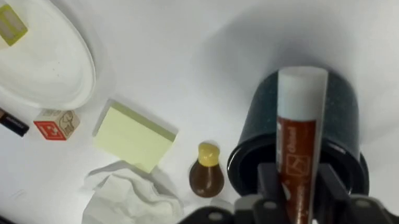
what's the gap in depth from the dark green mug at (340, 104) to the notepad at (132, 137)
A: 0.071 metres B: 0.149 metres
B
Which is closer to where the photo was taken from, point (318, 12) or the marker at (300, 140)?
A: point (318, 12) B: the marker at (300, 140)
B
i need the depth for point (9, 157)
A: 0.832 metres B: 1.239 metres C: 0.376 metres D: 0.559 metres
D
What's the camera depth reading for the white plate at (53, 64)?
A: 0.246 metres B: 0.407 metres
B
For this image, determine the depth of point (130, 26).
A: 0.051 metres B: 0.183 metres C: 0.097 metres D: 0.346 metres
D
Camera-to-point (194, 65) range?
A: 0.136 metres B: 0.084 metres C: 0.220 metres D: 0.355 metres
D
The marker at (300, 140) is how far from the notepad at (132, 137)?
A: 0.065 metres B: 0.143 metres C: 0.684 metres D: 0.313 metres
D
